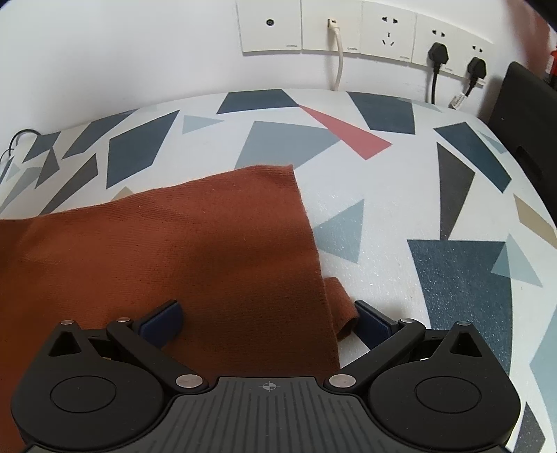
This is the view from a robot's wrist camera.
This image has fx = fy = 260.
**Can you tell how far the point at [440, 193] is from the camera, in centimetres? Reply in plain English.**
In this image, the depth of the point at [440, 193] is roughly 21.2 centimetres.

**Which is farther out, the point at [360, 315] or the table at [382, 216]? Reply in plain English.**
Between the point at [360, 315] and the table at [382, 216], the greater distance from the camera belongs to the table at [382, 216].

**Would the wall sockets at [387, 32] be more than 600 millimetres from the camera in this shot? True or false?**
false

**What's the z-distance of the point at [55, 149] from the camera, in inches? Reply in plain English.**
Looking through the camera, the point at [55, 149] is about 13.4 inches away.

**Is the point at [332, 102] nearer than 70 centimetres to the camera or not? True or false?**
true

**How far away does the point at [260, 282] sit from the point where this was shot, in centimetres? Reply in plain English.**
The camera is separated from the point at [260, 282] by 13.5 centimetres.

